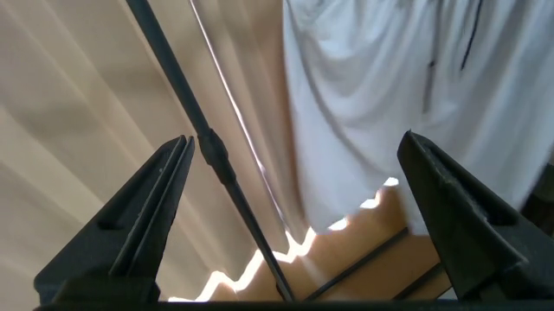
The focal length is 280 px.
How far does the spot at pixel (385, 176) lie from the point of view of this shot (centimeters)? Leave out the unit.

58.2

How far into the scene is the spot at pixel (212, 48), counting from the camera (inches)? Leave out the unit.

20.1

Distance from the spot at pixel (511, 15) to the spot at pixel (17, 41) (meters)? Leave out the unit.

0.636

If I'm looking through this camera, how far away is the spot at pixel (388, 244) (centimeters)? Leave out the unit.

100.0

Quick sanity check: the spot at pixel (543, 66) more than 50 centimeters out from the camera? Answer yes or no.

no

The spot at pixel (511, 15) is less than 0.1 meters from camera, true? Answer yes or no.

no

